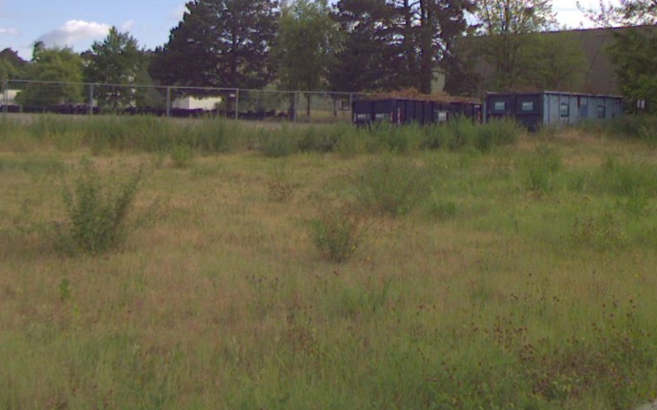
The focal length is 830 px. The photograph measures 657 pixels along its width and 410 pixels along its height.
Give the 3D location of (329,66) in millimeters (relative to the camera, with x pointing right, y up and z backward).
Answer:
(80, 11263, -69119)

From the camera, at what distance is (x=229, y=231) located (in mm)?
9361

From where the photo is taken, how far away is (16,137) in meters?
21.5

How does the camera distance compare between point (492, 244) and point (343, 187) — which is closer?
point (492, 244)

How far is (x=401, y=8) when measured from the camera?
236 ft

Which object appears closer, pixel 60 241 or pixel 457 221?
pixel 60 241

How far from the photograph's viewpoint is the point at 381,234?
9.16 meters

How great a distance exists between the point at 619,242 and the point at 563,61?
201ft

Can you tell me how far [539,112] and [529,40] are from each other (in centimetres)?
4045

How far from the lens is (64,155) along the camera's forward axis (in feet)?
63.5

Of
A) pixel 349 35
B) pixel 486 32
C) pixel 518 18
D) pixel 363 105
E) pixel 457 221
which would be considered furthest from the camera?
pixel 349 35

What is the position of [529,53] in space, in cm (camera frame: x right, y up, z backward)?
(1683, 1230, -7010)

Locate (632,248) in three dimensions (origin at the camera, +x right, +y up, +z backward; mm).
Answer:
(3071, -405, -8764)

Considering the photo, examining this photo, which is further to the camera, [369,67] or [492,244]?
[369,67]

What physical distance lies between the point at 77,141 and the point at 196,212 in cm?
1445

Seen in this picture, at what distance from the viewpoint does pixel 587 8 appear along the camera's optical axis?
34106 millimetres

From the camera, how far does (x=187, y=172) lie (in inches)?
627

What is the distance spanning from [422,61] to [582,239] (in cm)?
5860

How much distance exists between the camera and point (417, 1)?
241 feet

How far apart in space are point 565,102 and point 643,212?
2175 centimetres

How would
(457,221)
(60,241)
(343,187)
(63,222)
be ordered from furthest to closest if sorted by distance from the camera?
(343,187) > (457,221) > (63,222) > (60,241)

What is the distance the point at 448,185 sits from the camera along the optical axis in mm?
13423

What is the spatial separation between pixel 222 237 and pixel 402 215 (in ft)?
8.10
